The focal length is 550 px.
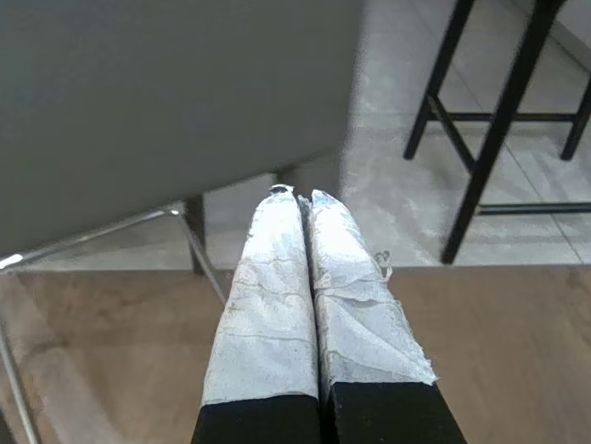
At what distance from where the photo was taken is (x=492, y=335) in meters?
1.011

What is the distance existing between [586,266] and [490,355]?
0.338 m

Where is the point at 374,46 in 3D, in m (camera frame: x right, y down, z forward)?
(0.266, -0.602, 1.952)

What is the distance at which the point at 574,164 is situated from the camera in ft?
4.719

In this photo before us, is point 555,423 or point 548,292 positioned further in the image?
point 548,292

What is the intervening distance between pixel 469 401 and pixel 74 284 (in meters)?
0.745

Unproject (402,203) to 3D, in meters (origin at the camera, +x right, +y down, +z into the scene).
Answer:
(0.241, -0.040, 1.285)

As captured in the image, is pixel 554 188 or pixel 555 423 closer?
pixel 555 423

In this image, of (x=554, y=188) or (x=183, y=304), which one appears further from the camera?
(x=554, y=188)

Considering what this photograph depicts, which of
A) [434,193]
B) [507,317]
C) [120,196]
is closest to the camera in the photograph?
[120,196]

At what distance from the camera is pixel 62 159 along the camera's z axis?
33.8 cm

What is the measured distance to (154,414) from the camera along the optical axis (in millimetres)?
854

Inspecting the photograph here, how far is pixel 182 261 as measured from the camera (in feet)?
3.626

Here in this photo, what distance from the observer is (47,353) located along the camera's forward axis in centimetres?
92.6

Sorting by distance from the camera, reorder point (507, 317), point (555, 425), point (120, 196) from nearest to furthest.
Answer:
1. point (120, 196)
2. point (555, 425)
3. point (507, 317)

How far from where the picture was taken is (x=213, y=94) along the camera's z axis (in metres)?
0.369

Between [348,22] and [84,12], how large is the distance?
0.180 m

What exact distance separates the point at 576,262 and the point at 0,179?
113.0 centimetres

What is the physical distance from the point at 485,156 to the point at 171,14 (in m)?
0.801

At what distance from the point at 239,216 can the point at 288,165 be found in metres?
0.774

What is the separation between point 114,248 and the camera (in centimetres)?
112.5

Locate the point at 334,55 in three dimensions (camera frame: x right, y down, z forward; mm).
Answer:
(27, -118, 402)

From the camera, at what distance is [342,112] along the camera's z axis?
44.1 cm
